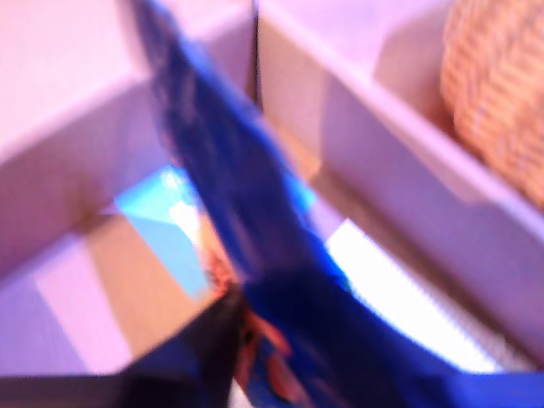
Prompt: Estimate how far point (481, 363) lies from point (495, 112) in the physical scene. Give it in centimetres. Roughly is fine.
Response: Around 11 cm.

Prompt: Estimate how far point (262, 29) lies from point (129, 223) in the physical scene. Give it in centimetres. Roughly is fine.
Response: Around 11 cm.

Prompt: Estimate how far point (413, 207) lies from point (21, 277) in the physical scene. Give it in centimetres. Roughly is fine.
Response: Around 18 cm.

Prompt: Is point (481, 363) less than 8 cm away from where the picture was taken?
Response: No

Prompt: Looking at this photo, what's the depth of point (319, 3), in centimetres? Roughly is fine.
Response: About 29 cm from the camera.

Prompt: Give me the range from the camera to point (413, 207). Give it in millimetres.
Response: Roughly 185 mm from the viewpoint.

